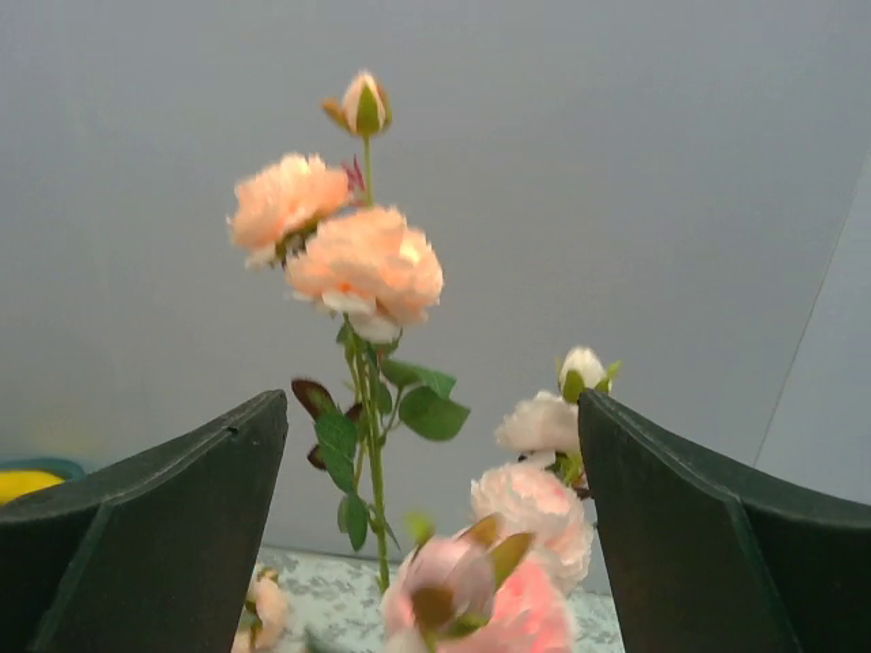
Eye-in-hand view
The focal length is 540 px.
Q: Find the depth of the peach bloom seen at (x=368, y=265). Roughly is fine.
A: Estimated at 246 millimetres.
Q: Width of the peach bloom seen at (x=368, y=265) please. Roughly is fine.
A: I'd say 68 millimetres.
